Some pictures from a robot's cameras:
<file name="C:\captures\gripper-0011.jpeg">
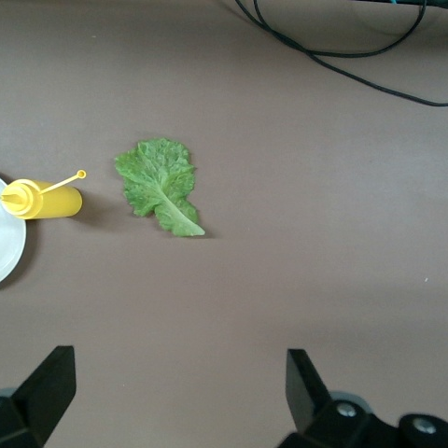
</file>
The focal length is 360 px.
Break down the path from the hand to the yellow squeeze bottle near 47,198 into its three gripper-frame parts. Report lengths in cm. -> 18.2 centimetres left, 6.0 centimetres up and 28.4 centimetres forward, gripper frame.
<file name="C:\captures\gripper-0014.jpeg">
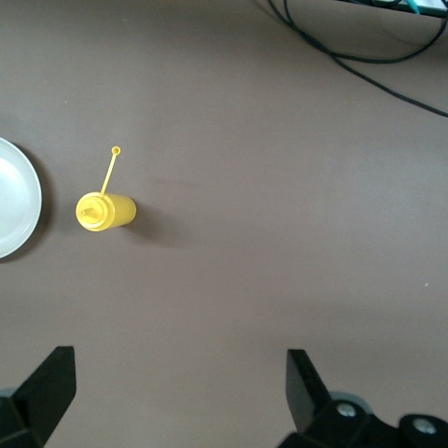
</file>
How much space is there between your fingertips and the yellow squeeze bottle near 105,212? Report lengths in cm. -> Approximately 29.6 centimetres.
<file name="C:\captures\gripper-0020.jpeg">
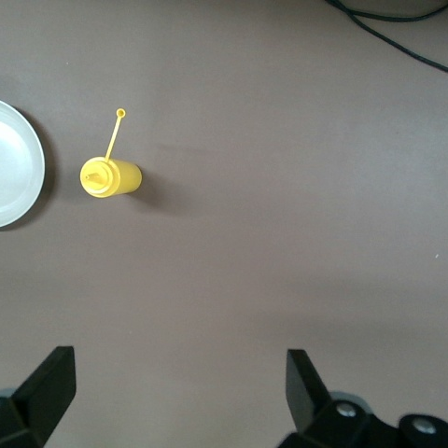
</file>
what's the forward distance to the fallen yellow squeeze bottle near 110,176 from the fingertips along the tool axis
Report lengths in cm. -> About 26.3 centimetres.
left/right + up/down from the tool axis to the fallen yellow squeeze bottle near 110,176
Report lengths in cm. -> Needs 9.8 centimetres left and 8.6 centimetres up to point at the fallen yellow squeeze bottle near 110,176.
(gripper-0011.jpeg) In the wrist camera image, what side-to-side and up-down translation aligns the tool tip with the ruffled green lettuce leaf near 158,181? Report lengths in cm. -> Go 6.0 centimetres left and 8.1 centimetres up.
